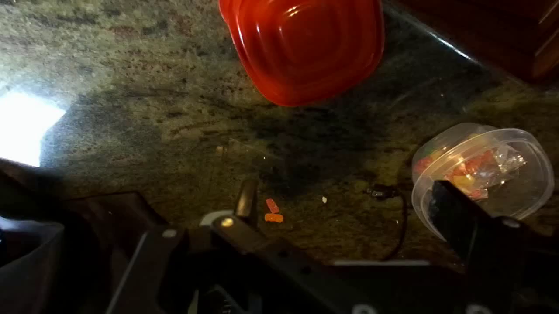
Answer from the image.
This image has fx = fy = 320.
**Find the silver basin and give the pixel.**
There isn't a silver basin in this view.

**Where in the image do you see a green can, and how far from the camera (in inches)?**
I can't spot any green can.

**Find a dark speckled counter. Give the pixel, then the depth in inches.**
(153, 114), 15.5 inches

